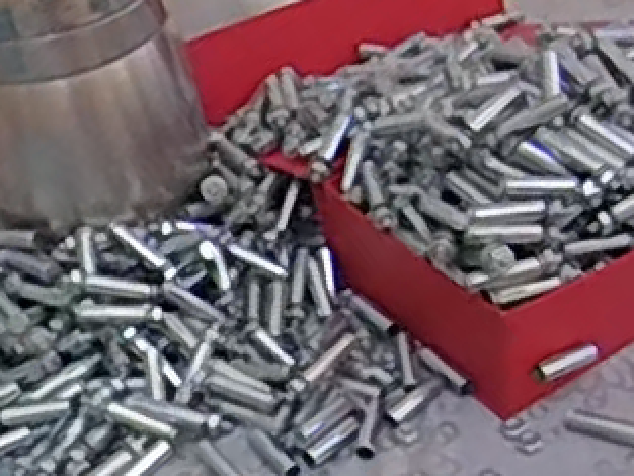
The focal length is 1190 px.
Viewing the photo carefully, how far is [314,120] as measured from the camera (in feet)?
2.670

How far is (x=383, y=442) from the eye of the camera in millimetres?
667

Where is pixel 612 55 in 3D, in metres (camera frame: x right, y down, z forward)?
(0.177, -0.109, 0.714)

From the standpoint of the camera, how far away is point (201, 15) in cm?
103.5

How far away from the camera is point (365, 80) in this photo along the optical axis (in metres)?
0.842

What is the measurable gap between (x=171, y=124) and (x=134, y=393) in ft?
0.620

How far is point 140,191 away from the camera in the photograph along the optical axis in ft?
2.604

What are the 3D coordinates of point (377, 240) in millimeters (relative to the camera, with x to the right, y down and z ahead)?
(37, 2, 712)

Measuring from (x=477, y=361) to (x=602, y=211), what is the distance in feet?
0.364

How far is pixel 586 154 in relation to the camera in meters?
0.663

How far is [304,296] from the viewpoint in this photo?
2.505ft

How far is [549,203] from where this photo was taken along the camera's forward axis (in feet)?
2.135

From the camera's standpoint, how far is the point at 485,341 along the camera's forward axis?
661mm

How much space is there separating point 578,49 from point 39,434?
0.388 m

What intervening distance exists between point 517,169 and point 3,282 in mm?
329

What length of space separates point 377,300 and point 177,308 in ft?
0.407

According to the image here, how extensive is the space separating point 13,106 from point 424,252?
0.880ft

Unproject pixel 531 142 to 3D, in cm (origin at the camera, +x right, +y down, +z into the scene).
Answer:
(12.0, -5.3, 66.6)
